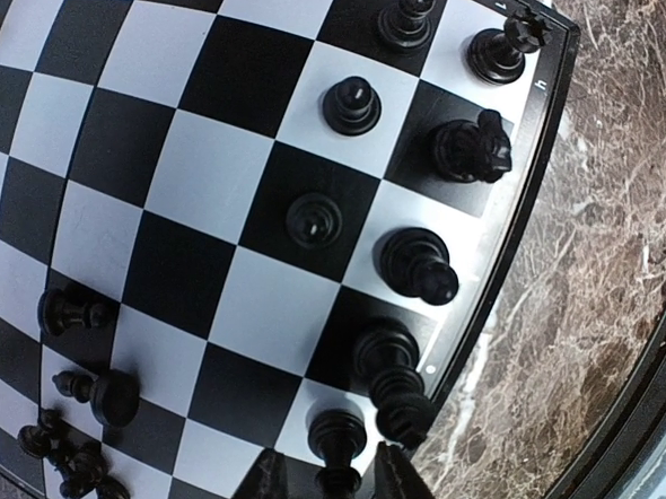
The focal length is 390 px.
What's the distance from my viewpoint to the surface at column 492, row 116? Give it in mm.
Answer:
Approximately 79 mm.
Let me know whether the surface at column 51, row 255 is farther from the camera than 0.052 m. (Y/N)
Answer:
Y.
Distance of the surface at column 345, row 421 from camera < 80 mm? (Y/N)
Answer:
N.
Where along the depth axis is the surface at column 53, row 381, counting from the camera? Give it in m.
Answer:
Approximately 0.111 m.
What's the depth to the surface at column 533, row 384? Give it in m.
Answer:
Approximately 0.133 m.
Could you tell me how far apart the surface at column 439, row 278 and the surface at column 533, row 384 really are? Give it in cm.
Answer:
Approximately 9.3 cm.
